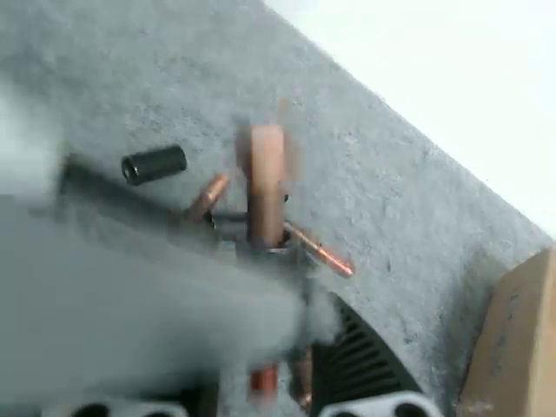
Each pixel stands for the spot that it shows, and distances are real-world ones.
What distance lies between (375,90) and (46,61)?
325 millimetres

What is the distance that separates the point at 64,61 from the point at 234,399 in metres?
0.246

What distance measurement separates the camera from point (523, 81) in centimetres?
37.1

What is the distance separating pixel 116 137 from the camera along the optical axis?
246 millimetres

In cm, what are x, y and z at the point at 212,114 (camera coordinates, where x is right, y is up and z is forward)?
(-5.8, 7.3, 30.1)

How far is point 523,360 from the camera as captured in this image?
0.664 feet

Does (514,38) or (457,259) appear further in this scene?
(514,38)

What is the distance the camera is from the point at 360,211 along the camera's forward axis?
0.301 m

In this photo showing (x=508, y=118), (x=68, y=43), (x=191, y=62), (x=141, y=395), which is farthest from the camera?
(x=508, y=118)

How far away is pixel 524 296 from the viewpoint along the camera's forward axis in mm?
252

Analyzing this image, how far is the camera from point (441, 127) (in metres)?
0.427

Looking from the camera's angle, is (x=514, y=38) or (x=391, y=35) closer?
(x=514, y=38)

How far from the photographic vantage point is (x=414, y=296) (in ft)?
0.874

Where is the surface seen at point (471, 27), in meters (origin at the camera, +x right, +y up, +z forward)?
(0.176, 0.175, 0.378)

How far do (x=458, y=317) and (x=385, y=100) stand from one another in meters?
0.266

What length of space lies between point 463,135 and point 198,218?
0.320 meters

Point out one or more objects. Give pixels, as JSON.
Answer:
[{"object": "copper bolt", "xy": [265, 177]}]

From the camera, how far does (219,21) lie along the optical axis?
0.404 m
